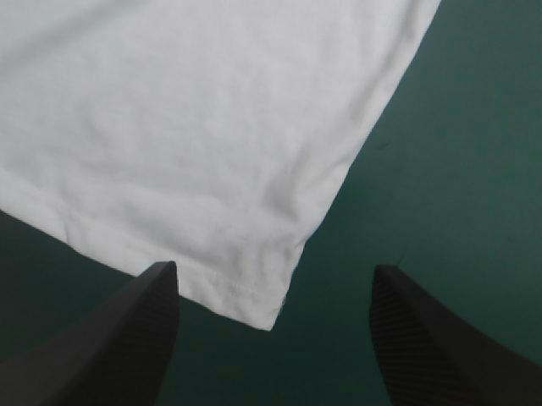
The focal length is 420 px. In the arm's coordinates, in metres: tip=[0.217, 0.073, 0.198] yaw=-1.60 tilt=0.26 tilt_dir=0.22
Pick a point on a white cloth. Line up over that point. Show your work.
White cloth: at (190, 133)
Going straight down, the gripper lands at: (285, 216)
Error right in the picture ≈ -0.054 m
Error up in the picture ≈ 0.046 m
Picture right, in the arm's axes = (cos(yaw), sin(yaw)) = (cos(-1.60), sin(-1.60)) = (-0.029, -1.000)
Picture up, in the arm's axes = (-sin(yaw), cos(yaw)) = (1.000, -0.029)
Move = error right × picture right + error up × picture up = -0.054 × (-0.029, -1.000) + 0.046 × (1.000, -0.029) = (0.048, 0.053) m
Target = tip + move = (0.217, 0.073) + (0.048, 0.053) = (0.265, 0.126) m
Distance to move = √(0.048² + 0.053²) = 0.072 m
Lined up before the move (within 0.02 m)? 0.072 ≥ 0.02, so no
